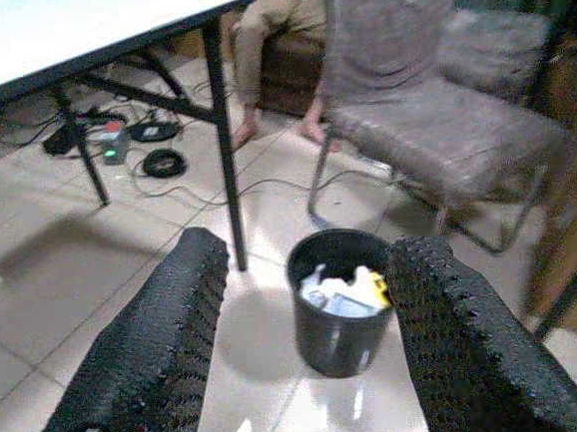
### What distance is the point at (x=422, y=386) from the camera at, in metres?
0.086 m.

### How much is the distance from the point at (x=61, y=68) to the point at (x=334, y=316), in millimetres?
567 mm.

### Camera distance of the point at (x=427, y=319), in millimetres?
83 mm.

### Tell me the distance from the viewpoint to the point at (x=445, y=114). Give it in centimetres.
95.6 cm.

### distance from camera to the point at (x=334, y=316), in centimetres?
73.6 cm.

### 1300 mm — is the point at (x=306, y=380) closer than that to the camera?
Yes.

